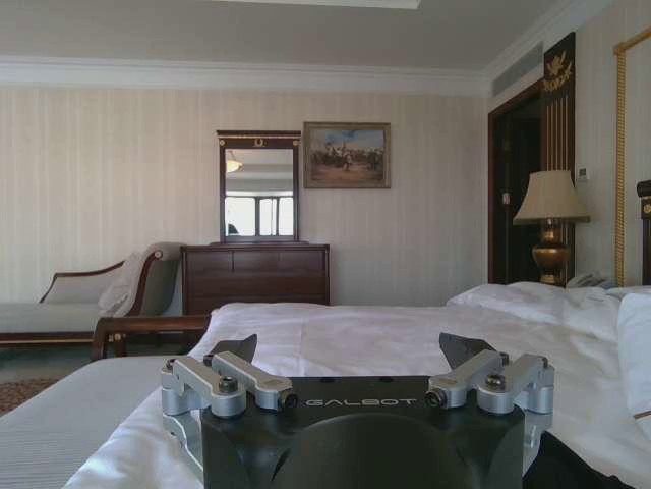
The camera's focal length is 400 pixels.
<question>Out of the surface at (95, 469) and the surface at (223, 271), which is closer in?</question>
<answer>surface at (95, 469)</answer>
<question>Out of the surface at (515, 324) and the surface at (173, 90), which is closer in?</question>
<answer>surface at (515, 324)</answer>
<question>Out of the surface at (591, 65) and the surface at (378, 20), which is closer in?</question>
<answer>surface at (591, 65)</answer>
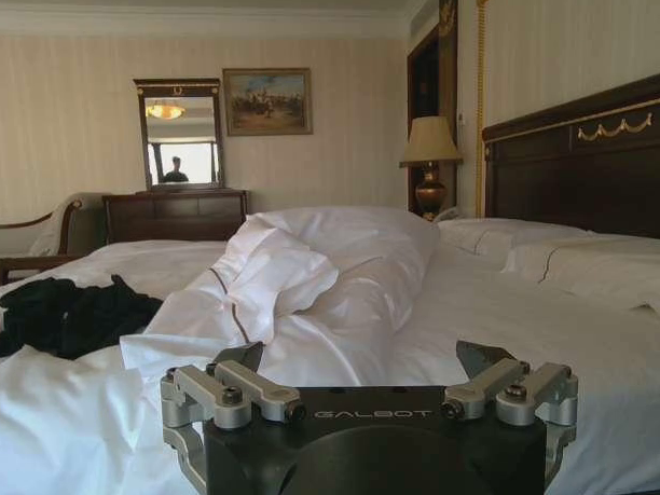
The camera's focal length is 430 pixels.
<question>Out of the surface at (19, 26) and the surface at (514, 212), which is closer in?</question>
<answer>surface at (514, 212)</answer>
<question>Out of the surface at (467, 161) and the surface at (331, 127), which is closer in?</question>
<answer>surface at (467, 161)</answer>
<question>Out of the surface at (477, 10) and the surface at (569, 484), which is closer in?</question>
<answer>surface at (569, 484)</answer>
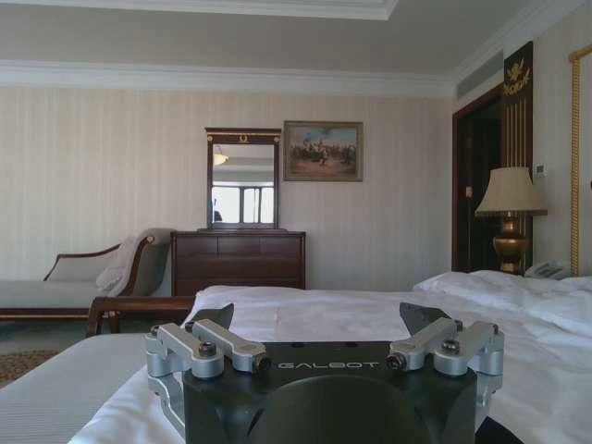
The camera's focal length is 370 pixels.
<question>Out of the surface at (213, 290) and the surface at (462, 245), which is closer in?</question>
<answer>surface at (213, 290)</answer>
